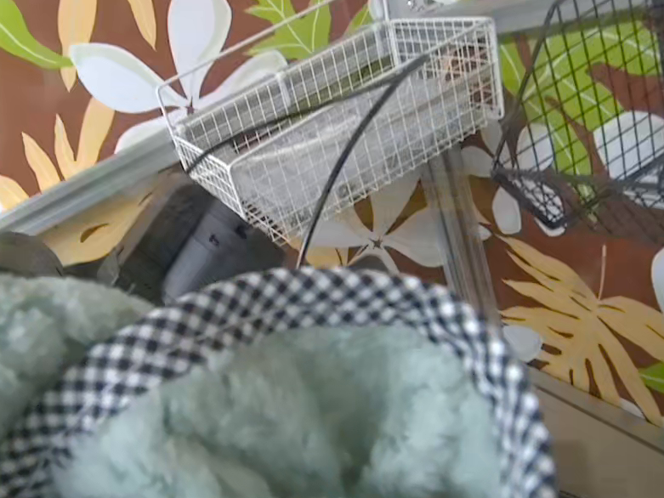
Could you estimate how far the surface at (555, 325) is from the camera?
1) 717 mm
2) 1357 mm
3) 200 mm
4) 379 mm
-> 1
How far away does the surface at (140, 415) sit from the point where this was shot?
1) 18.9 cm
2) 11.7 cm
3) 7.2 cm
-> 3
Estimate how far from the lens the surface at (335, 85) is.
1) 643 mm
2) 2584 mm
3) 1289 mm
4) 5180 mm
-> 1
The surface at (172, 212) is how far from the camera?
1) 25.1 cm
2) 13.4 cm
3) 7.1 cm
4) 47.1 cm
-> 1
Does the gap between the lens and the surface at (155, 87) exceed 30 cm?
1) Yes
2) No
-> 1
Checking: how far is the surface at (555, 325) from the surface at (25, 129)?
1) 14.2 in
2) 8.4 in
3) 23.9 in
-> 3
